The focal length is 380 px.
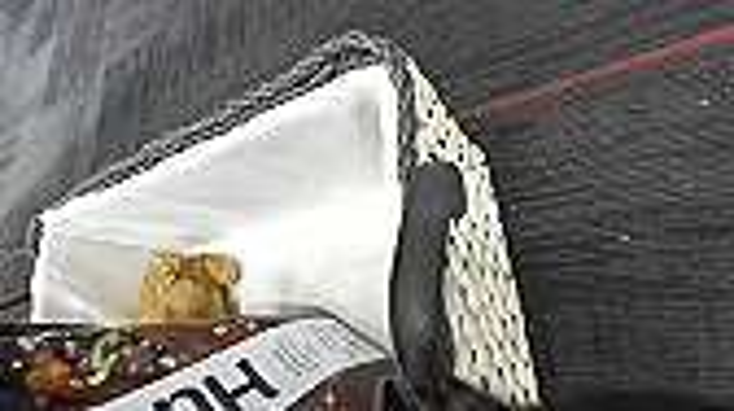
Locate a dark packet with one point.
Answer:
[163, 365]

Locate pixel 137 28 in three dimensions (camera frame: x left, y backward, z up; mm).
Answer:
(452, -783, 373)

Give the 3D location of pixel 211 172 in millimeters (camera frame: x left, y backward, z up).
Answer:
(114, -300, 29)

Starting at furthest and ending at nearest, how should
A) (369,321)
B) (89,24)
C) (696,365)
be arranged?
1. (89,24)
2. (369,321)
3. (696,365)

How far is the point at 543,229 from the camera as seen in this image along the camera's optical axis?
0.942 ft

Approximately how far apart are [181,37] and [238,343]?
2.018 ft

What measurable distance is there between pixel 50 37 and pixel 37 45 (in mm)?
104

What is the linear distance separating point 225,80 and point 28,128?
853 millimetres

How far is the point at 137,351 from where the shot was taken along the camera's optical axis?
0.759ft

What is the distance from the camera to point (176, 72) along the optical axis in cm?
65.3

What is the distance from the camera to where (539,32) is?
1.055 feet

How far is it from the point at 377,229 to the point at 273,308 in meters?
0.14

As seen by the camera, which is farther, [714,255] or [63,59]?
[63,59]

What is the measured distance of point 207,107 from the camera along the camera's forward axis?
0.58 m

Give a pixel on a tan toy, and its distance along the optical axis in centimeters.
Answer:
(185,286), 38.7 centimeters

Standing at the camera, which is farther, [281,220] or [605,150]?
[281,220]

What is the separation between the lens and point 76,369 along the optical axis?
0.21 metres

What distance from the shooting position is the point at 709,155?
0.795 feet

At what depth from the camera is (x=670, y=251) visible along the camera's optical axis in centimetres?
24.3
